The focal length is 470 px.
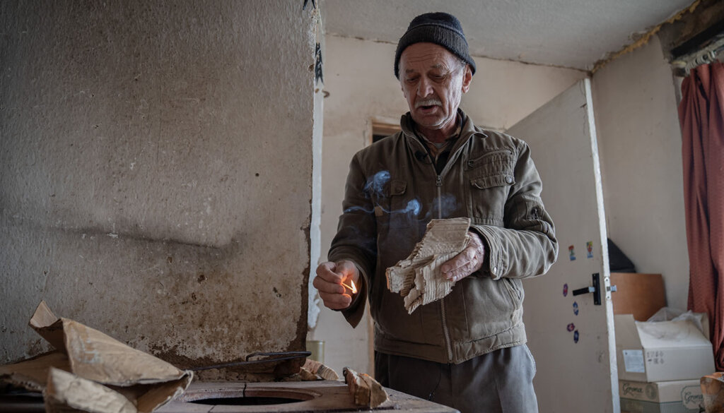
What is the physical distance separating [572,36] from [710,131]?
1.51 meters

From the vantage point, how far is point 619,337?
3613mm

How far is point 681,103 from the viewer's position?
4012 millimetres

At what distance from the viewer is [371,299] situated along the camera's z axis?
1754 mm

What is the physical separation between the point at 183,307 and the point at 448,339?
85 cm

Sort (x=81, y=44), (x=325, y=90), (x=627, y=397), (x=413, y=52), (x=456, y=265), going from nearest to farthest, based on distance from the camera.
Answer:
(x=456, y=265)
(x=81, y=44)
(x=413, y=52)
(x=627, y=397)
(x=325, y=90)

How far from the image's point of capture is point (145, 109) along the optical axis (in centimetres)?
153

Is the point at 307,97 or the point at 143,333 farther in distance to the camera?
the point at 307,97

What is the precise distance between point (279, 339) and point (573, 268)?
2.61 metres

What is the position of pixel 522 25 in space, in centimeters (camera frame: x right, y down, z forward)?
(148, -166, 429)

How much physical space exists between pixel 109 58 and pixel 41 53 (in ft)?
0.62

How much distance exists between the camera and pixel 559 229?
142 inches

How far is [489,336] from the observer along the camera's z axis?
60.1 inches

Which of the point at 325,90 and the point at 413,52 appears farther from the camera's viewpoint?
the point at 325,90

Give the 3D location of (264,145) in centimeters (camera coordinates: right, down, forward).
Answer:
(-33, -21, 160)

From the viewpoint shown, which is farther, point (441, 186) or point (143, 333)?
point (441, 186)

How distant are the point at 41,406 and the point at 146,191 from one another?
31.0 inches

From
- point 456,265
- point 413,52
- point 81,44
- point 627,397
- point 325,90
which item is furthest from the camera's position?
point 325,90

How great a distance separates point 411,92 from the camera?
1.81 meters

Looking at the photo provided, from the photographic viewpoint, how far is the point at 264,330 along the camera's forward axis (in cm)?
149

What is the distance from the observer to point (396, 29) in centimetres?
441

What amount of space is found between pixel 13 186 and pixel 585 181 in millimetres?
3297

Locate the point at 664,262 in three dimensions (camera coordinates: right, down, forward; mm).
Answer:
(2716, 502, 4199)
